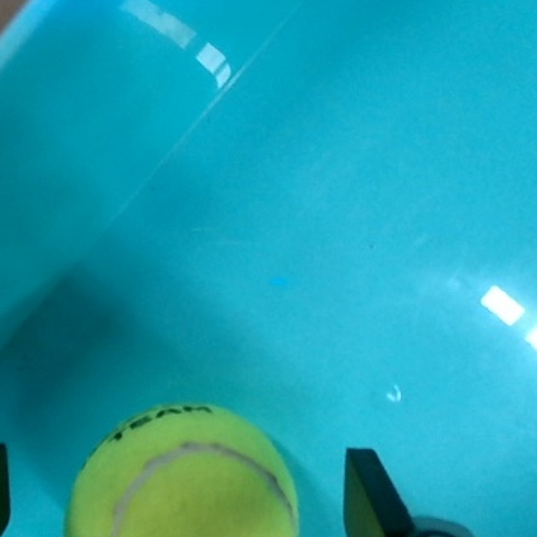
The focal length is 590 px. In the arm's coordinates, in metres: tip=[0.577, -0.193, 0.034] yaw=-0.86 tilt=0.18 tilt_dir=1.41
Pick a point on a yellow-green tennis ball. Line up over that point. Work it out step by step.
Yellow-green tennis ball: pixel (180, 519)
Where the gripper would land: (181, 462)
Error right in the image ~ 0.005 m
Error up in the image ~ -0.004 m
Image right, in the arm's axes = (cos(yaw), sin(yaw)) = (cos(-0.86), sin(-0.86)) = (0.652, -0.758)
Image up, in the arm's axes = (-sin(yaw), cos(yaw)) = (0.758, 0.652)
Move = error right * image right + error up * image up = 0.005 * (0.652, -0.758) + (-0.004) * (0.758, 0.652) = (0.000, -0.006) m
Goal = tip + move = (0.577, -0.193) + (0.000, -0.006) = (0.577, -0.199) m
Distance to move = sqrt(0.000**2 + (-0.006)**2) = 0.006 m
Already lined up (within 0.02 m)? 0.006 < 0.02, so yes
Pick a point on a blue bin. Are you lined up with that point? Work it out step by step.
Blue bin: pixel (329, 162)
Where the gripper would land: (181, 462)
Error right in the image ~ 0.046 m
Error up in the image ~ 0.090 m
Image right, in the arm's axes = (cos(yaw), sin(yaw)) = (cos(-0.86), sin(-0.86)) = (0.652, -0.758)
Image up, in the arm's axes = (-sin(yaw), cos(yaw)) = (0.758, 0.652)
Move = error right * image right + error up * image up = 0.046 * (0.652, -0.758) + 0.090 * (0.758, 0.652) = (0.098, 0.024) m
Goal = tip + move = (0.577, -0.193) + (0.098, 0.024) = (0.675, -0.169) m
Distance to move = sqrt(0.098**2 + 0.024**2) = 0.101 m
Lined up (within 0.02 m)? 0.101 >= 0.02, so no
